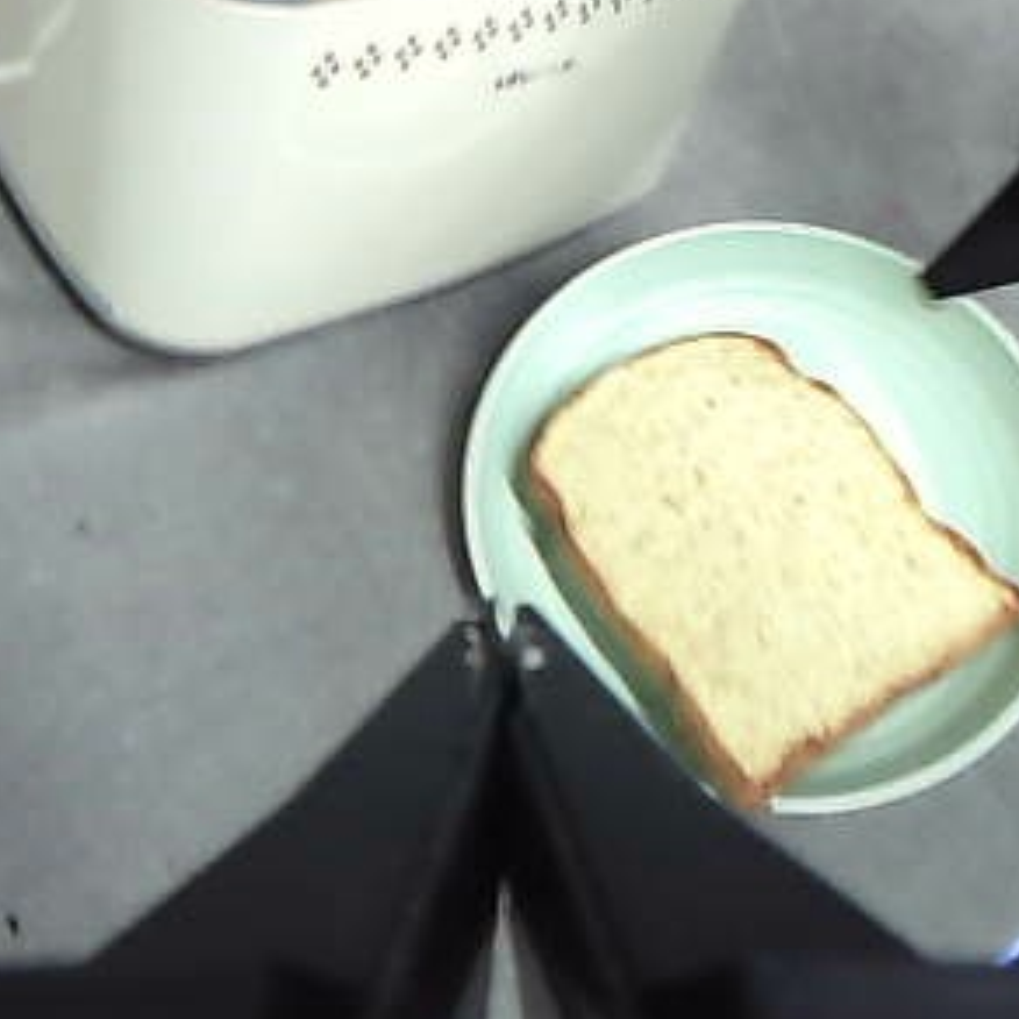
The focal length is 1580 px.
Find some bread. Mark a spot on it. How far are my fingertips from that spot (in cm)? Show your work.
Where the fingertips would meet: at (498, 656), depth: about 13.3 cm
Bread: at (765, 560), depth: about 51.4 cm
Ahead = object depth - fingertip depth = 51.4 - 13.3 = 38.1 cm
Right of the fingertips: about 8.7 cm
Down from the fingertips: about 4.6 cm
Total distance = sqrt(ahead^2 + right^2 + down^2) = sqrt(38.1^2 + 8.7^2 + 4.6^2) = 39.4 cm
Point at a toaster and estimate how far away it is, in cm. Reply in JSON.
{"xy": [322, 54], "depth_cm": 42.8}
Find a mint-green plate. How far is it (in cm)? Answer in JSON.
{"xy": [936, 378], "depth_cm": 58.0}
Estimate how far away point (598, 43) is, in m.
0.497
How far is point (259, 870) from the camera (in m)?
0.087
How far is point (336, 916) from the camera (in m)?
0.082
